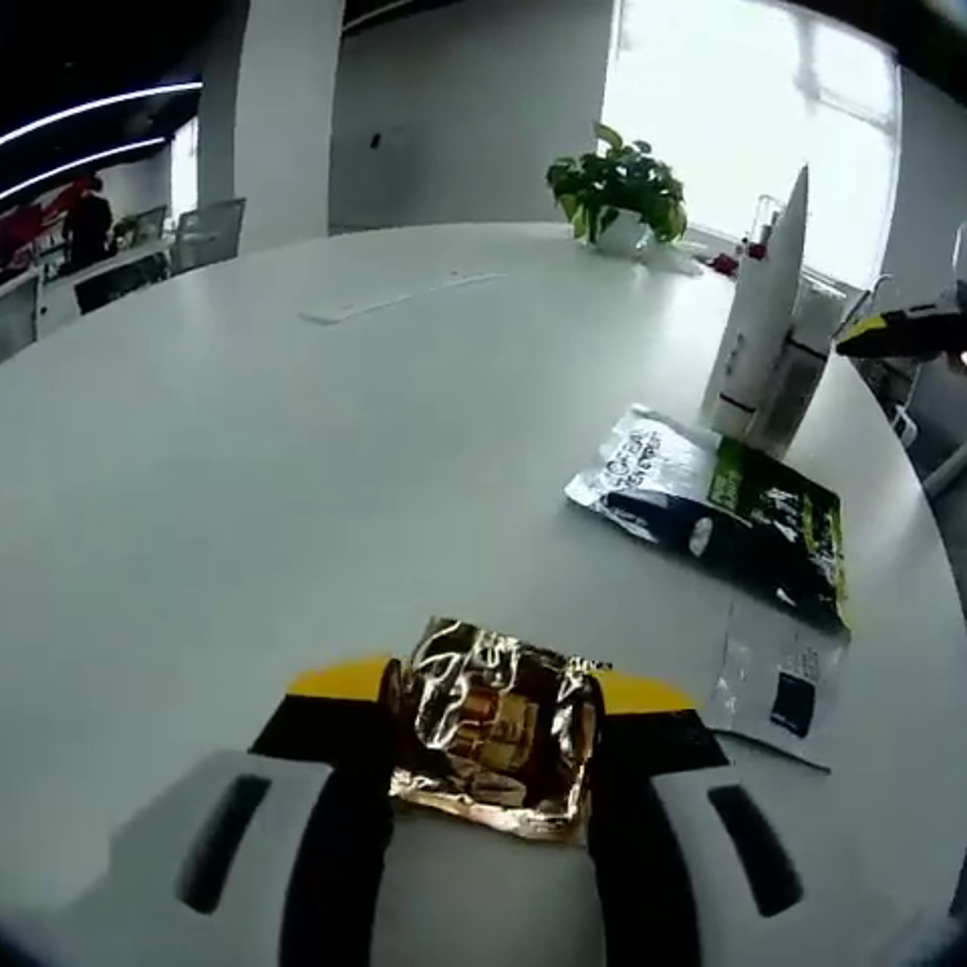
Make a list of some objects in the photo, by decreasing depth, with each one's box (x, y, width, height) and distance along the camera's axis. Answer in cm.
office chair: [171, 197, 75, 77], 139.3 cm
green potted plant: [546, 123, 141, 133], 80.9 cm
white rocket model: [701, 167, 141, 288], 19.7 cm
clear plastic packet: [566, 405, 280, 226], 18.6 cm
clear plastic packet: [703, 600, 145, 172], 12.0 cm

